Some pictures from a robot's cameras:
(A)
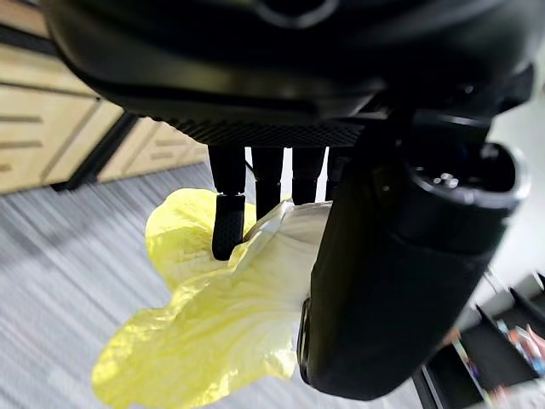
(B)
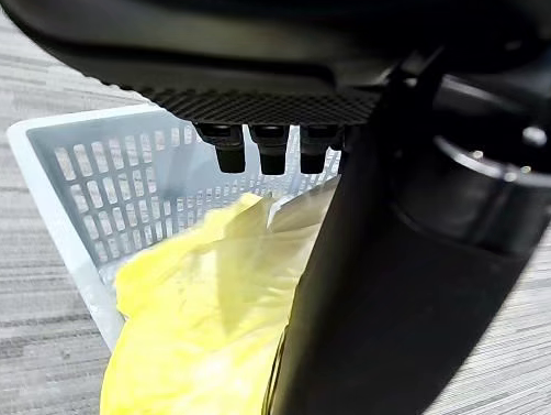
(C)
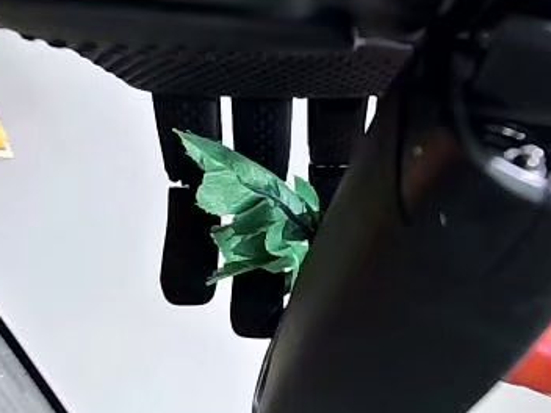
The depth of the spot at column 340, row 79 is eighty-seven millimetres.
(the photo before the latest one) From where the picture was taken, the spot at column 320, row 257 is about seventy-three millimetres away.
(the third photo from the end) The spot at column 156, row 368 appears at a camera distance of one hundred thirty-six millimetres.
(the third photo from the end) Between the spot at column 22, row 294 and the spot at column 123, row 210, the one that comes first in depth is the spot at column 22, row 294.
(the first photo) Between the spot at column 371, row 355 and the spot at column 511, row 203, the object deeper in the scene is the spot at column 371, row 355.
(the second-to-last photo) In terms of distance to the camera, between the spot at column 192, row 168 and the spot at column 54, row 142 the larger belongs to the spot at column 192, row 168.
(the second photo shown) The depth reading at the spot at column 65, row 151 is three hundred seven millimetres.
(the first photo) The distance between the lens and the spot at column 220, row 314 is one hundred forty-three millimetres.
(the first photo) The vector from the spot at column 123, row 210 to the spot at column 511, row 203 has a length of one thousand four hundred nine millimetres.
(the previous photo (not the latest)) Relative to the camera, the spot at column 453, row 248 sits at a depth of fifty-two millimetres.
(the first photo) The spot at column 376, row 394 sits eighty millimetres from the camera.
